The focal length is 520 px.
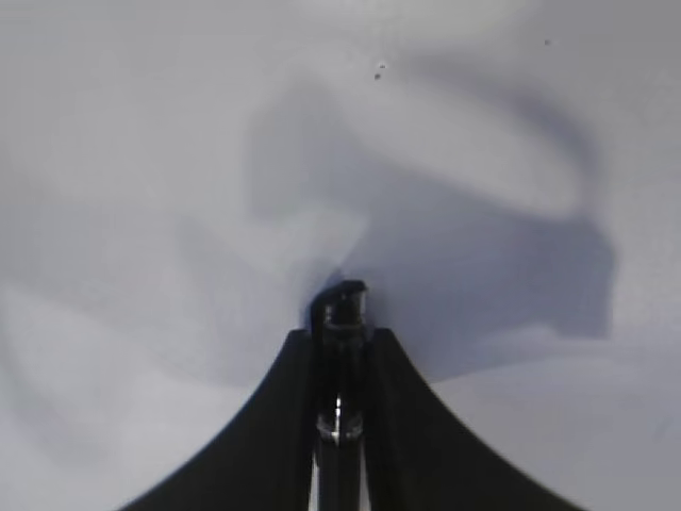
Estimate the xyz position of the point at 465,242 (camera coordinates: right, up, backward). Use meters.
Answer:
(0.027, -0.002, -0.113)

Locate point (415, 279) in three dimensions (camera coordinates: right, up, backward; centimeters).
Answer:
(1.6, -1.0, -11.7)

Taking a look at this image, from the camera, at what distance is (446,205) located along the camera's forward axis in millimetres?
111

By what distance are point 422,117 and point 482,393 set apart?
0.065m

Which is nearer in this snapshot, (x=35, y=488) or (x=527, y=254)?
(x=527, y=254)

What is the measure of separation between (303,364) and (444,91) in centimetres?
6.0

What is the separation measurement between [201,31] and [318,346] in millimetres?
70

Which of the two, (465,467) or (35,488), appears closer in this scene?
(465,467)

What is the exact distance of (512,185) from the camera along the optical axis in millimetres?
108

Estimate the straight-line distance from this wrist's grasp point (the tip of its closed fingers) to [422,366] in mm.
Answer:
21

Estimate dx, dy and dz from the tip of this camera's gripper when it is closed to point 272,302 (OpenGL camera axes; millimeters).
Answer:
(-15, 9, -2)

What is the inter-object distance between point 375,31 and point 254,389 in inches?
3.46

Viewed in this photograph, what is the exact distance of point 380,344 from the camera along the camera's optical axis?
4.19 inches

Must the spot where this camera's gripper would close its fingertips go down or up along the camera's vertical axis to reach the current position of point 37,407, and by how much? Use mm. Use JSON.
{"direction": "down", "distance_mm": 21}

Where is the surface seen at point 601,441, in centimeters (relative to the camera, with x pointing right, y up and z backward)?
(6.0, -4.8, -12.3)

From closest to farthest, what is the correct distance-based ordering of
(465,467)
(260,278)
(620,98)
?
(465,467) → (620,98) → (260,278)

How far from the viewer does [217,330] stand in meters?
0.127

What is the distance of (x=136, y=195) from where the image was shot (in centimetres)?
12.0

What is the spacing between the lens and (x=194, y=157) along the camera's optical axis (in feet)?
0.379

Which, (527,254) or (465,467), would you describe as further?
(527,254)

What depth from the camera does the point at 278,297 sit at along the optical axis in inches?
4.82

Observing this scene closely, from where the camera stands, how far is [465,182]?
109 millimetres

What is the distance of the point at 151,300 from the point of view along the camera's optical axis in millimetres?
127

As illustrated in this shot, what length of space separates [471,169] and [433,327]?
1.45 inches

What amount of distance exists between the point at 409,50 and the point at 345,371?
0.220 feet

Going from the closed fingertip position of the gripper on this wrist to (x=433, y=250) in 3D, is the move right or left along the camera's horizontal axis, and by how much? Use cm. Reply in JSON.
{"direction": "right", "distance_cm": 2.1}

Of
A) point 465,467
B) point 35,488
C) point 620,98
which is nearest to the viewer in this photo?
point 465,467
